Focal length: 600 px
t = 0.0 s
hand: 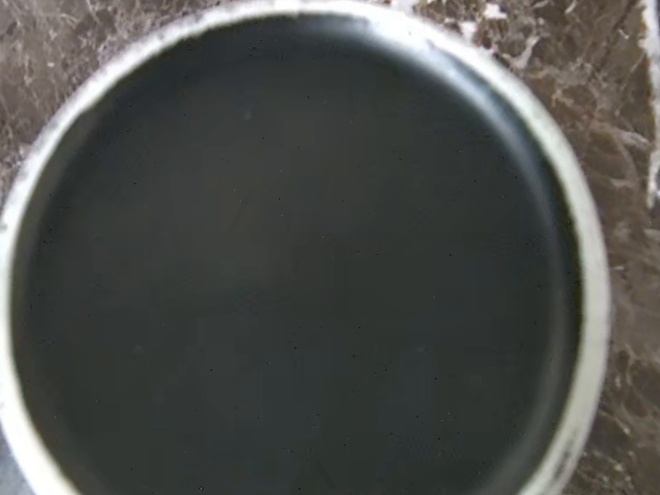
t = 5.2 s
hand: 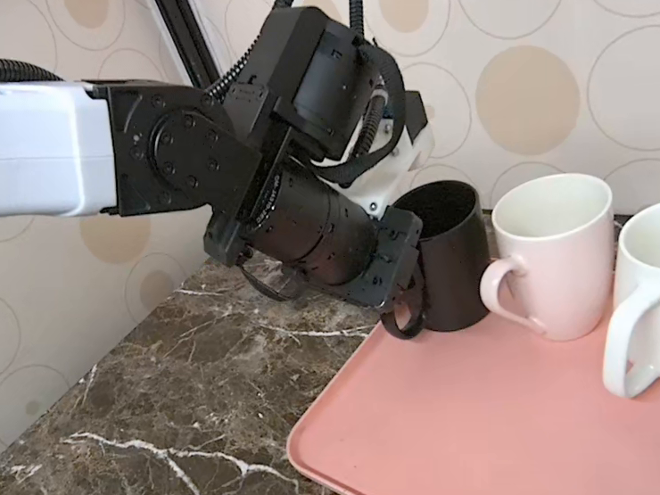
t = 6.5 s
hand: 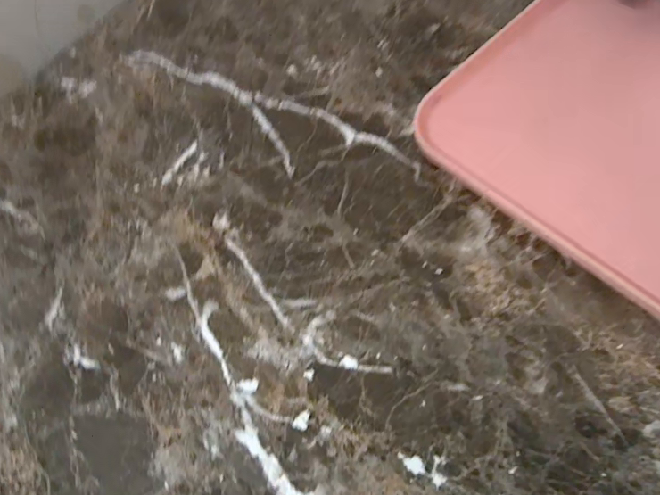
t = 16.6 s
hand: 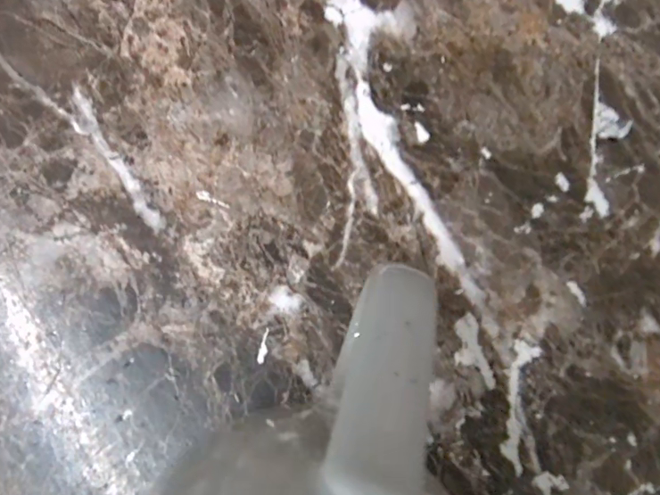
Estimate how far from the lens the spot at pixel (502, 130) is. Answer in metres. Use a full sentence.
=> The spot at pixel (502, 130) sits 0.18m from the camera.
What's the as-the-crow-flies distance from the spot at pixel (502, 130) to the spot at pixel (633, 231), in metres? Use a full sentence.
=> The 3D distance between the spot at pixel (502, 130) and the spot at pixel (633, 231) comes to 0.05m.
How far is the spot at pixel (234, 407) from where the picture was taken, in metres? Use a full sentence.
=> The spot at pixel (234, 407) lies at roughly 0.16m from the camera.
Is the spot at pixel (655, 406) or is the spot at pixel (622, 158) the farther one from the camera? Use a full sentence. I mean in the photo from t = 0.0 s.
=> Of the spot at pixel (655, 406) and the spot at pixel (622, 158), the more distant from the viewpoint is the spot at pixel (622, 158).
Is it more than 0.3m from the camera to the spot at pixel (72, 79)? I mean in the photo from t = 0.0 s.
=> No
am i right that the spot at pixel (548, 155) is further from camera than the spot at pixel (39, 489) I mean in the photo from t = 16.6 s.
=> Yes
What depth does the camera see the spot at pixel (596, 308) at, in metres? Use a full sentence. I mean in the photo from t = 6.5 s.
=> From the lens, the spot at pixel (596, 308) is about 0.31m away.
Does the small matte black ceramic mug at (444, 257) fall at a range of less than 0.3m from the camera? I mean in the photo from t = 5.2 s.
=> No
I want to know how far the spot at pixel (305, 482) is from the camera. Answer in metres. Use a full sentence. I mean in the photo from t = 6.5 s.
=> The camera is separated from the spot at pixel (305, 482) by 0.29m.
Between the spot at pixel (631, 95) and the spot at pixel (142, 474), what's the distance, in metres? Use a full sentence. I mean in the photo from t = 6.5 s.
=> The distance of the spot at pixel (631, 95) from the spot at pixel (142, 474) is about 0.34m.
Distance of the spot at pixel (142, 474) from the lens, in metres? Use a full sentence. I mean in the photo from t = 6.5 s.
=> The spot at pixel (142, 474) has a depth from the camera of 0.31m.
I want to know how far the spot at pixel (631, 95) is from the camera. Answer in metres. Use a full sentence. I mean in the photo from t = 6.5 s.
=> The depth of the spot at pixel (631, 95) is 0.37m.
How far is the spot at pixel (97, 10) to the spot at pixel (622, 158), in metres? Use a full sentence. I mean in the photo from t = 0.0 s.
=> Measured point to point, the spot at pixel (97, 10) and the spot at pixel (622, 158) are 0.18m apart.
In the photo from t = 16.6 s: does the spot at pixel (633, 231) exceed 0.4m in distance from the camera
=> No
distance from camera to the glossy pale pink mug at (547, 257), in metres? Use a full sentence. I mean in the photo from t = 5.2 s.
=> The distance between the lens and the glossy pale pink mug at (547, 257) is 0.43m.
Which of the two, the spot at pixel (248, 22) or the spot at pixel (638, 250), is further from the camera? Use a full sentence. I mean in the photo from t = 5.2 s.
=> Comparing the spot at pixel (638, 250) and the spot at pixel (248, 22), the more distant object is the spot at pixel (248, 22).
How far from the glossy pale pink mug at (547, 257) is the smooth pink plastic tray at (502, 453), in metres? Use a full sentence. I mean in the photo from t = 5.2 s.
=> The direct distance between the smooth pink plastic tray at (502, 453) and the glossy pale pink mug at (547, 257) works out to 0.13m.
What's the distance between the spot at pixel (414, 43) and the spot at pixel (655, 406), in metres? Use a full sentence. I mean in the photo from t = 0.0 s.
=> The distance separating the spot at pixel (414, 43) and the spot at pixel (655, 406) is roughly 0.14m.
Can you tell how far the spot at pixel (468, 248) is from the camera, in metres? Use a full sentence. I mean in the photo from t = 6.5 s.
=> The range from the camera to the spot at pixel (468, 248) is 0.34m.
